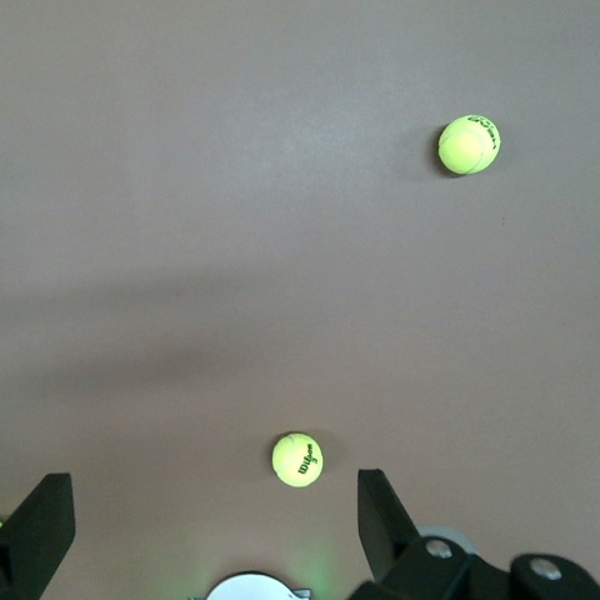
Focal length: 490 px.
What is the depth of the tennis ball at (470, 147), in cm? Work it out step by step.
True size: about 6.5 cm
Opposite edges: (470, 115), (470, 173)
Size in pixels = 173 - 115 = 58 px
Distance = focal length * true size / size in pixels = 490 * 6.5 / 58 = 54.9 cm
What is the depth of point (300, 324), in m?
0.653
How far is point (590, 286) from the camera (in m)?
0.640
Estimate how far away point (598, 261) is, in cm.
63.3
